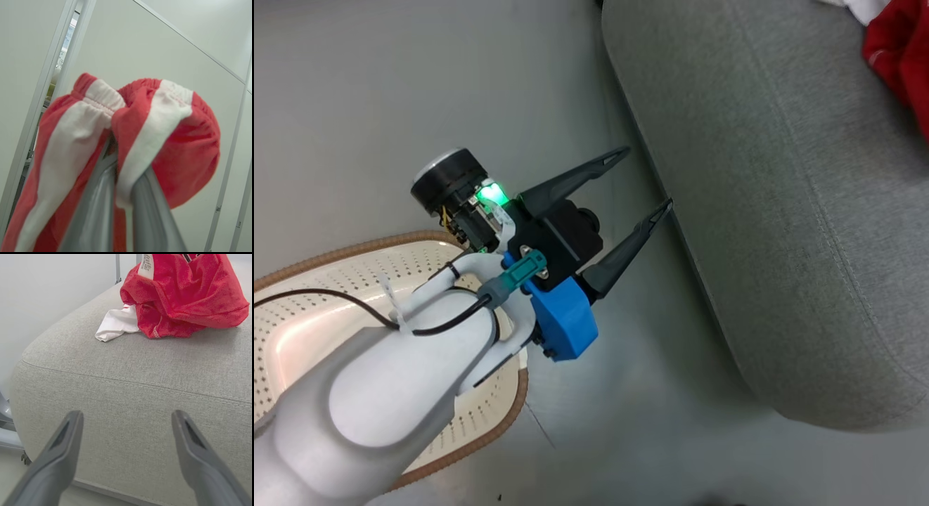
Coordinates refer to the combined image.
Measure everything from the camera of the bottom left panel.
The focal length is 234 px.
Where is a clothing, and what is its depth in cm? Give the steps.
Position in the image: (187, 292)
Edge pixels: (135, 311), (232, 268)
Size in pixels = sqrt((232 - 135)^2 + (311 - 268)^2) = 106 px
Physical size ≈ 13.1 cm
Depth = focal length * physical size / size in pixels = 234 * 13.1 / 106 = 28.9 cm
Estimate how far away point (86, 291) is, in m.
1.05
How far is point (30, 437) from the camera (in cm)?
40.9
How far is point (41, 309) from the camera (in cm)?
77.4
